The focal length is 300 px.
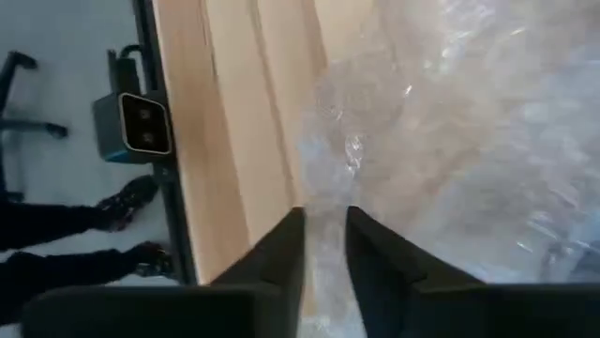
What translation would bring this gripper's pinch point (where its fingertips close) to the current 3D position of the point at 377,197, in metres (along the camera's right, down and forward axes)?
(0.043, 0.000, 0.098)

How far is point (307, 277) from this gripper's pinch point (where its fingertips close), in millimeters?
122

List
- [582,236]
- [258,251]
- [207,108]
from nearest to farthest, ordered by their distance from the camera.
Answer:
[258,251] → [582,236] → [207,108]

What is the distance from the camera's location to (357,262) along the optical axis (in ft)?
0.302

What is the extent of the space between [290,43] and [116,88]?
13.2 cm

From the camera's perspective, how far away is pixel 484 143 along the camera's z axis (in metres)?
0.191

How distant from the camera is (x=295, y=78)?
228mm

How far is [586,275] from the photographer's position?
17.3 centimetres

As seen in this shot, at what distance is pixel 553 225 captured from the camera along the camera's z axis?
0.178m

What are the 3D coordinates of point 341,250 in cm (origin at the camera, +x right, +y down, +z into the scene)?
(3.0, 5.6, 21.2)

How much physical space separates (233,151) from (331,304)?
13.4 cm

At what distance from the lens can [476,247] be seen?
0.619 feet

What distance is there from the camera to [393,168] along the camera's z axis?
8.08 inches

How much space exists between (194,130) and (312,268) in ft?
0.471

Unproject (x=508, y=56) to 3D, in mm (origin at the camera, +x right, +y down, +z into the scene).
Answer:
(133, -72, 190)

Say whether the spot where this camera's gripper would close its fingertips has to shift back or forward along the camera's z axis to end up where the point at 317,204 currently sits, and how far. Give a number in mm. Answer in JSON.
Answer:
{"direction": "forward", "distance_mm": 109}

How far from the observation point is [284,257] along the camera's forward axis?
0.068 meters

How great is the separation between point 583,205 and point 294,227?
0.621ft

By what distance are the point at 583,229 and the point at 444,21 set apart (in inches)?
6.00

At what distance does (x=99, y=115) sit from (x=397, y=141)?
20.7 centimetres

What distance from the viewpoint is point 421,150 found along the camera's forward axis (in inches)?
7.92

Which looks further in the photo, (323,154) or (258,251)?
(323,154)

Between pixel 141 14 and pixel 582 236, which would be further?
pixel 141 14

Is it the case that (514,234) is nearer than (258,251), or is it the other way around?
(258,251)

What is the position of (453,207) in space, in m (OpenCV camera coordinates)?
(0.099, 0.024, 0.194)

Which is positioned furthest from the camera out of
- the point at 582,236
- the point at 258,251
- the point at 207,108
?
the point at 207,108

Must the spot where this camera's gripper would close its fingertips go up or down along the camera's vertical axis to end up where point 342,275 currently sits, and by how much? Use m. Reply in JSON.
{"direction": "down", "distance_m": 0.054}
